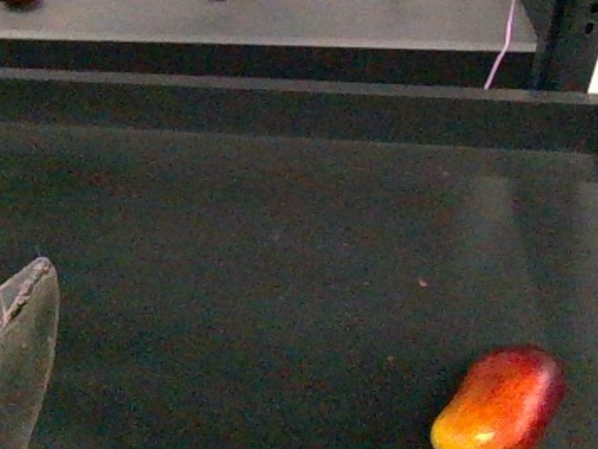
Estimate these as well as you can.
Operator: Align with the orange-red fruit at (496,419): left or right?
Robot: Pretty sure it's right.
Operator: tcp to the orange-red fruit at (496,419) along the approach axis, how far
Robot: Around 0.222 meters to go.
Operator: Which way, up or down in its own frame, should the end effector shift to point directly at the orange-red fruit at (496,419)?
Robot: It's down.
